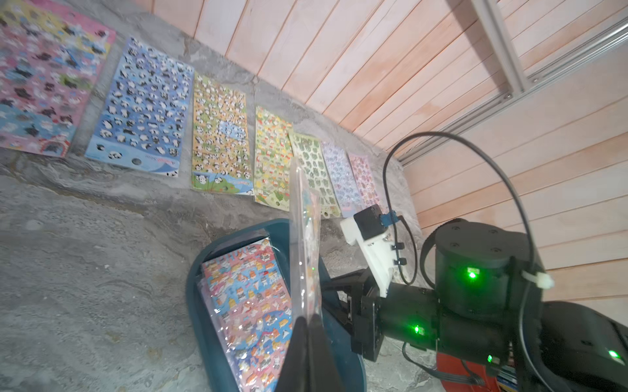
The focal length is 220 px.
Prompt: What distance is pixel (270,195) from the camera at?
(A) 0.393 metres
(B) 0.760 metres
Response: (A)

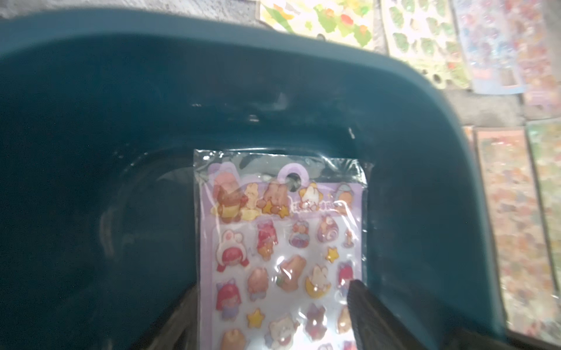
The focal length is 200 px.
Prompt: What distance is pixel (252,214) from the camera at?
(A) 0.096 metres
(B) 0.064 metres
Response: (A)

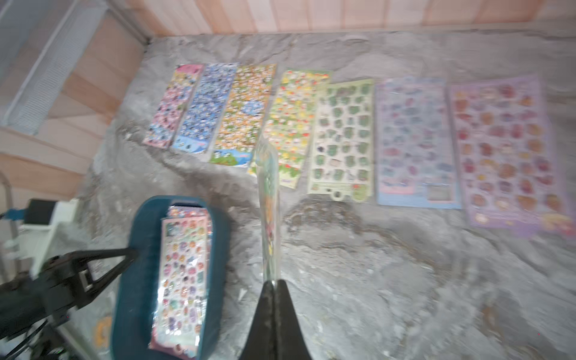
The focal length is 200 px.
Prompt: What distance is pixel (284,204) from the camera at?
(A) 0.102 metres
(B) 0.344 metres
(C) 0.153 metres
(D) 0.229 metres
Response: (B)

